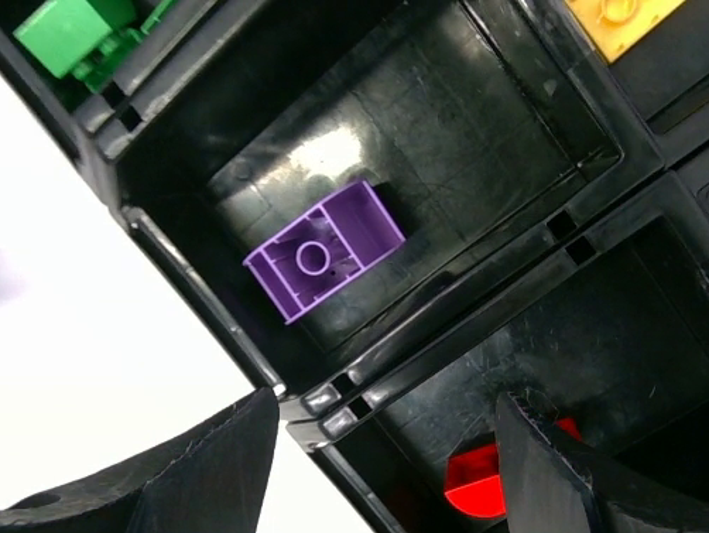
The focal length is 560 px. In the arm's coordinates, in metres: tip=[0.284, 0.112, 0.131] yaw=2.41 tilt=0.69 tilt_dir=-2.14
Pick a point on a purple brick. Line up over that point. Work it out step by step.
Purple brick: at (346, 233)
Spot straight below the gripper: (405, 369)
Gap right in the picture ≈ -0.028 m
Gap up in the picture ≈ 0.045 m
Picture right, in the arm's axes = (cos(yaw), sin(yaw)) = (cos(2.41), sin(2.41)) = (-0.744, 0.668)
Picture up, in the arm's axes = (-sin(yaw), cos(yaw)) = (-0.668, -0.744)
Move = gap right × picture right + gap up × picture up = -0.028 × (-0.744, 0.668) + 0.045 × (-0.668, -0.744) = (-0.009, -0.052) m
Goal = tip + move = (0.284, 0.112) + (-0.009, -0.052) = (0.275, 0.060) m
Distance to move = √((-0.009)² + (-0.052)²) = 0.053 m
Lined up already (within 0.02 m)? 0.053 ≥ 0.02, so no
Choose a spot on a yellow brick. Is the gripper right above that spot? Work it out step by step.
Yellow brick: at (613, 24)
Spot straight below the gripper: (405, 369)
Gap right in the picture ≈ 0.075 m
Gap up in the picture ≈ 0.126 m
Picture right, in the arm's axes = (cos(yaw), sin(yaw)) = (cos(2.41), sin(2.41)) = (-0.744, 0.668)
Picture up, in the arm's axes = (-sin(yaw), cos(yaw)) = (-0.668, -0.744)
Move = gap right × picture right + gap up × picture up = 0.075 × (-0.744, 0.668) + 0.126 × (-0.668, -0.744) = (-0.140, -0.044) m
Goal = tip + move = (0.284, 0.112) + (-0.140, -0.044) = (0.144, 0.068) m
Distance to move = √((-0.140)² + (-0.044)²) = 0.147 m
Lined up (within 0.02 m)? 0.147 ≥ 0.02, so no
